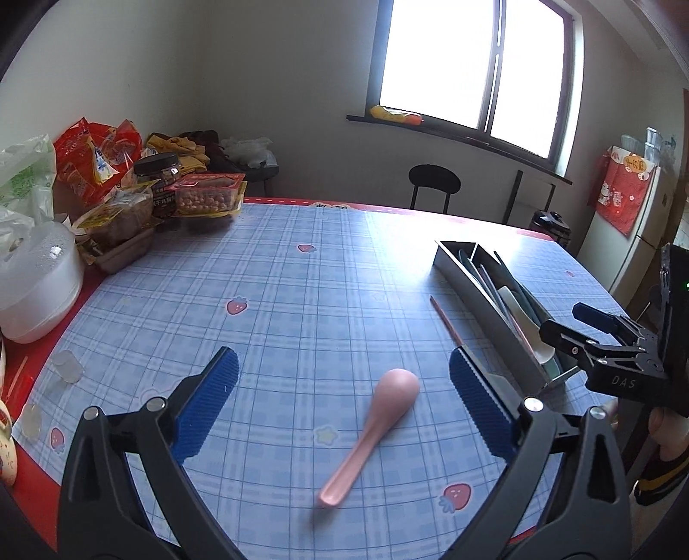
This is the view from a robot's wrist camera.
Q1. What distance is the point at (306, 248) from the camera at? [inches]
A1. 16.2 in

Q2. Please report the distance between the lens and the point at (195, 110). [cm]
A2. 94.6 cm

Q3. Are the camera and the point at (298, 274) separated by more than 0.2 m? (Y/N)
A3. Y

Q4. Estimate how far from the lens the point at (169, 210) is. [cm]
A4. 38.5 cm

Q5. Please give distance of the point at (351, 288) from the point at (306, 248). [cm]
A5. 11.6 cm

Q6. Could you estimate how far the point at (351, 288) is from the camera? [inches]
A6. 13.4 in

